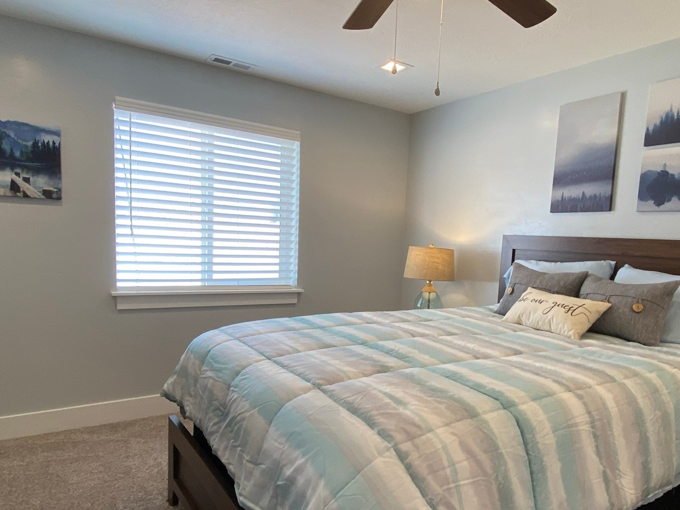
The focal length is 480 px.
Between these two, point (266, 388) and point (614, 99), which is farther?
point (614, 99)

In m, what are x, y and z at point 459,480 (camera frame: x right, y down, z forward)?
(0.28, 0.53, 1.05)

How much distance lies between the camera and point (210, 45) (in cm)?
317

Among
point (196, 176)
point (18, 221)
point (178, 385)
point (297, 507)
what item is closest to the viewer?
point (297, 507)

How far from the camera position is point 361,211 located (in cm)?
423

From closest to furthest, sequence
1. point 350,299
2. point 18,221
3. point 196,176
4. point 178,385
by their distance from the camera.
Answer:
point 178,385, point 18,221, point 196,176, point 350,299

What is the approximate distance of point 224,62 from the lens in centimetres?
347

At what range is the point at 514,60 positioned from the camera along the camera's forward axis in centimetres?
302

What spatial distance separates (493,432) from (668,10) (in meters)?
2.30

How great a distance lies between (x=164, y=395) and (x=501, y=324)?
1.69 metres

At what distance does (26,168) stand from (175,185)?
32.6 inches

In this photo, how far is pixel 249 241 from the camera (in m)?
3.80

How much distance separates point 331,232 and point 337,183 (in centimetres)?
41

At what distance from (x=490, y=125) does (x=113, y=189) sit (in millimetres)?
2689

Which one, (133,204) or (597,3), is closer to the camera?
(597,3)

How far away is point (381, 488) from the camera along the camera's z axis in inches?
39.0

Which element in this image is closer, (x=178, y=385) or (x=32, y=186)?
(x=178, y=385)

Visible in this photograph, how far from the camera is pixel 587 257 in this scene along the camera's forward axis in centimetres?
288

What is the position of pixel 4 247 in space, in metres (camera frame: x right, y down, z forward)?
(-1.91, -0.02, 3.01)

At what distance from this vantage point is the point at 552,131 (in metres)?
3.20

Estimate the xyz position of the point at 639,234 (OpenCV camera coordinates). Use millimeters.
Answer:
(1790, -119, 2705)

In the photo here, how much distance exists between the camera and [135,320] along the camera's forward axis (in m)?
3.38

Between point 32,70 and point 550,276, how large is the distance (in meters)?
3.21
